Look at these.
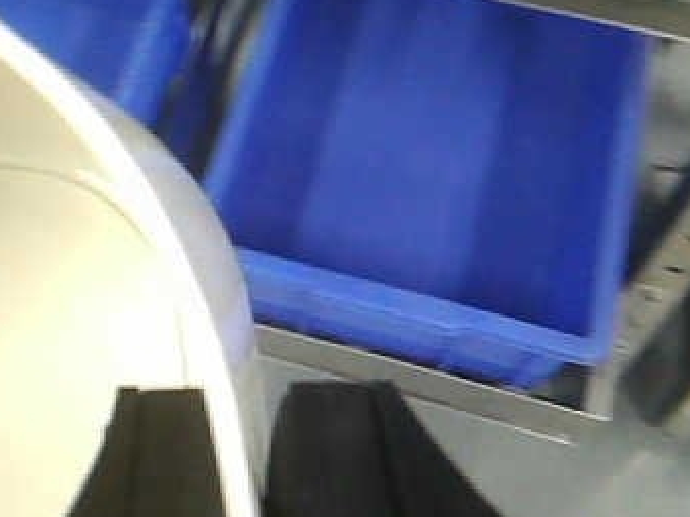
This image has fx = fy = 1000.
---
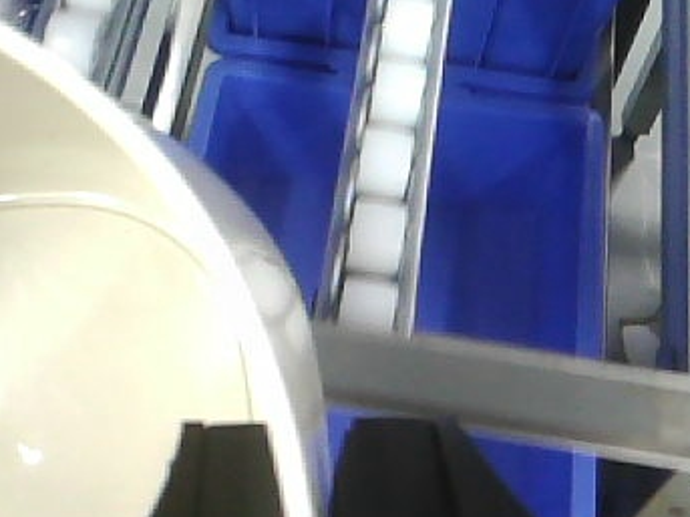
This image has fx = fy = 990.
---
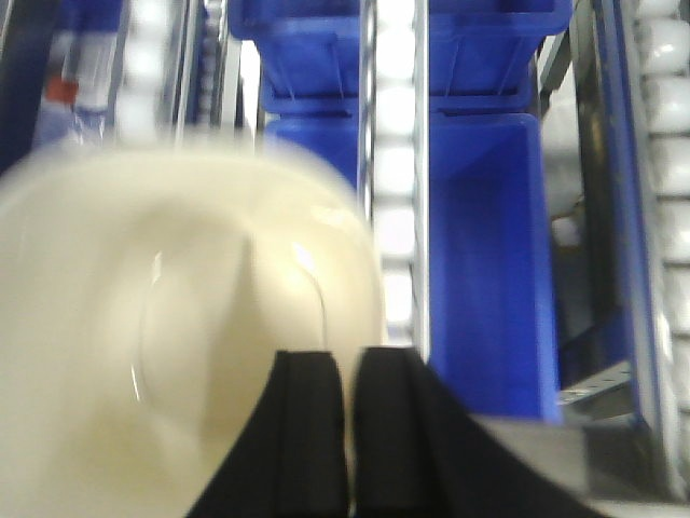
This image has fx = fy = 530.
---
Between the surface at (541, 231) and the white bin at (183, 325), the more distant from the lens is the surface at (541, 231).
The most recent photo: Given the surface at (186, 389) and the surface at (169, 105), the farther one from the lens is the surface at (169, 105).
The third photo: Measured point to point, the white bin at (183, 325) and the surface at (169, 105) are 16.9 centimeters apart.
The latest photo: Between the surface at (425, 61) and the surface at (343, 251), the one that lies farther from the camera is the surface at (425, 61).
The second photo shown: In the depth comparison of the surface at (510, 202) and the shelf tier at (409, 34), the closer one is the shelf tier at (409, 34).
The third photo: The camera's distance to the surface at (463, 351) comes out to 75.5 centimeters.
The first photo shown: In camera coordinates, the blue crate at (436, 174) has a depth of 109.8 centimeters.
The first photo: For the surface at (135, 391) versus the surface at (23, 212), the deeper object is the surface at (23, 212).
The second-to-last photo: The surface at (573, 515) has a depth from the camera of 73.7 centimeters.
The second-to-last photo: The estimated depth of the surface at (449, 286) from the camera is 97.1 centimeters.
